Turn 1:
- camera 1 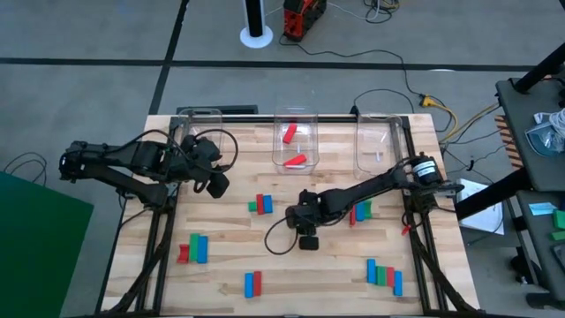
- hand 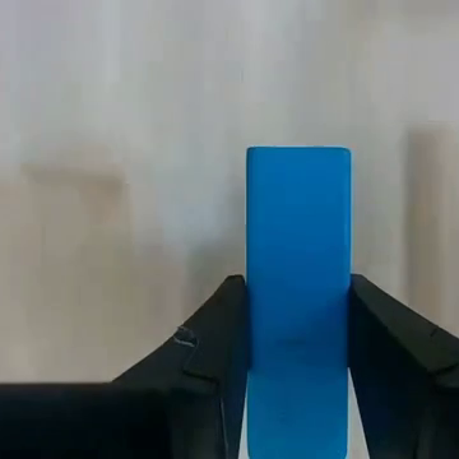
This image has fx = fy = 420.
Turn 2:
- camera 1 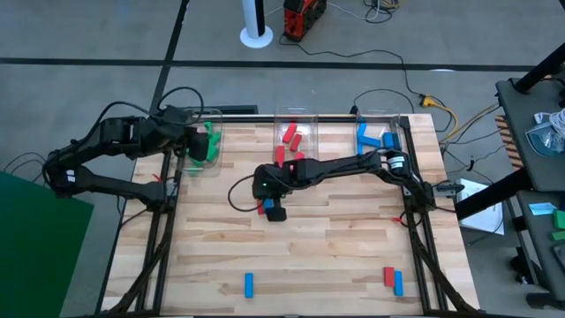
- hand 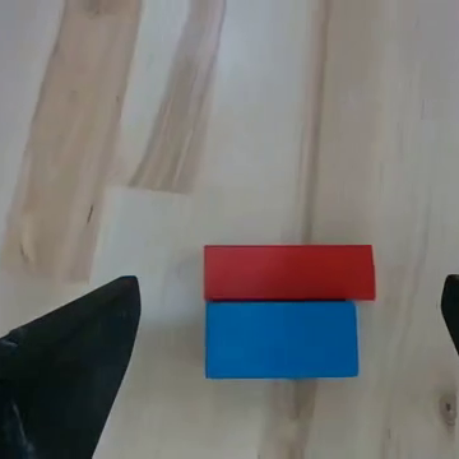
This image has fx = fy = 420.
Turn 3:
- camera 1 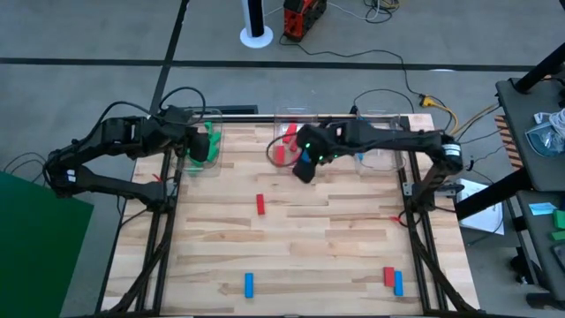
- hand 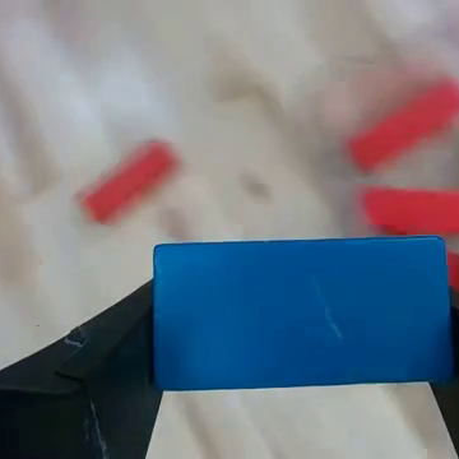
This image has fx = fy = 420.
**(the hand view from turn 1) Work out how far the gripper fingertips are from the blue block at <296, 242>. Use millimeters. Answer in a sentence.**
The blue block at <296, 242> lies roughly 24 mm from the fingertips.

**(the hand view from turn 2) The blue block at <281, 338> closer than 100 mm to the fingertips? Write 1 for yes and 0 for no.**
1

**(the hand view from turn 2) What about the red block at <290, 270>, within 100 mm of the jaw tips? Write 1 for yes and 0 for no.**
1

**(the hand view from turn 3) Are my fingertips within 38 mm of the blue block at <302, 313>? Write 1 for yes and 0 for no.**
1

